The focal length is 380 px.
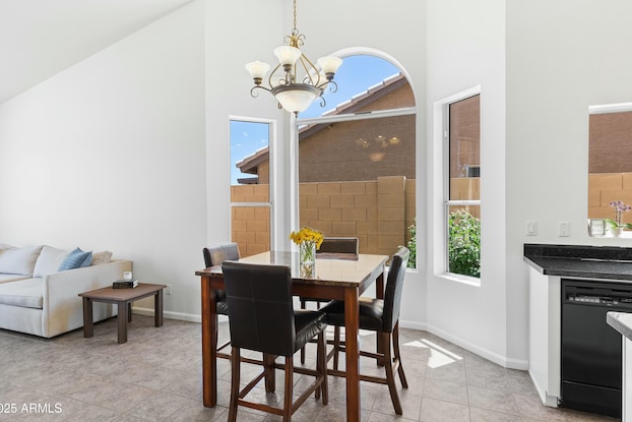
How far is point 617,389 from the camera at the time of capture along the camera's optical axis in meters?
2.30

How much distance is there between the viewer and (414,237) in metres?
4.18

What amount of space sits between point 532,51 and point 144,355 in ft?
13.5

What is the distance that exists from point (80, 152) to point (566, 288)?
5481 mm

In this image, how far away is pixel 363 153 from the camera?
174 inches

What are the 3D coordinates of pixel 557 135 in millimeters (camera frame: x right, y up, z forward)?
(1840, 573, 2897)

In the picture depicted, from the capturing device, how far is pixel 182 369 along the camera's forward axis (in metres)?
3.07

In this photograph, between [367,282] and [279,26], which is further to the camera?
[279,26]

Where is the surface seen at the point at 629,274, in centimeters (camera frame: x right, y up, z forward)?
(188, -38, 228)

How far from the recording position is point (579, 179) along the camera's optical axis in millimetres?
2860

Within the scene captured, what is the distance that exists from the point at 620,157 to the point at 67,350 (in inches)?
197

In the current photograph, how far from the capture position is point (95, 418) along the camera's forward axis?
2.36 meters

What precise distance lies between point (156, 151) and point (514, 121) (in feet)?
12.3

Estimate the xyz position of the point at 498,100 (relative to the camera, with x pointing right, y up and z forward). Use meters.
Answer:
(1.48, 0.90, 3.08)

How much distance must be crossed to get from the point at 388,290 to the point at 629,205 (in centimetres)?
215

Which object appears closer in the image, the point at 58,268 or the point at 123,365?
the point at 123,365

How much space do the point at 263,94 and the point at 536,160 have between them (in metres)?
2.93

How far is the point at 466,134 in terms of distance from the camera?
364 cm

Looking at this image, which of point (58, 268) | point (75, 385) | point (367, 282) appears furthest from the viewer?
point (58, 268)

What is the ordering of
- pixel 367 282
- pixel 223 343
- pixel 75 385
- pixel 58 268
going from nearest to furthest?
pixel 367 282 → pixel 75 385 → pixel 223 343 → pixel 58 268

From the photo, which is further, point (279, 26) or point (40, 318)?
point (279, 26)

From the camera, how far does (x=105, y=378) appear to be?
2905 mm

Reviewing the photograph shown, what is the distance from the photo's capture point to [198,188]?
4.25 m
